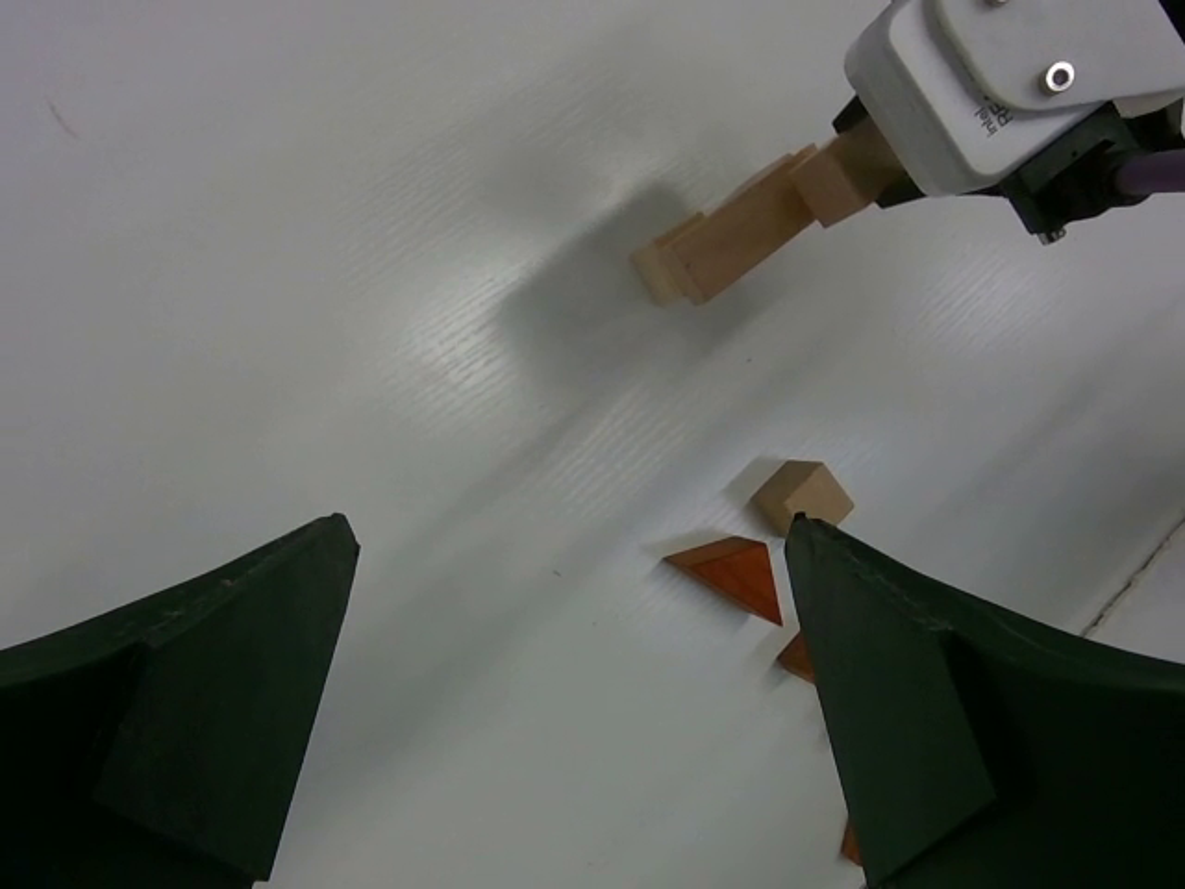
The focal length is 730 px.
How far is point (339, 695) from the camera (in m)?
0.307
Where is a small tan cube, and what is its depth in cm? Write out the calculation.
Position in the image: (804, 486)
Opposite edges: (770, 525), (833, 476)
Span in the image = sqrt((833 - 770)^2 + (525 - 476)^2) = 80 px
Physical span: about 3.9 cm
Depth = focal length * physical span / span in the image = 730 * 3.9 / 80 = 35.6 cm
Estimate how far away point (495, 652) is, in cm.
32.8
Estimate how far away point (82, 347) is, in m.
0.276
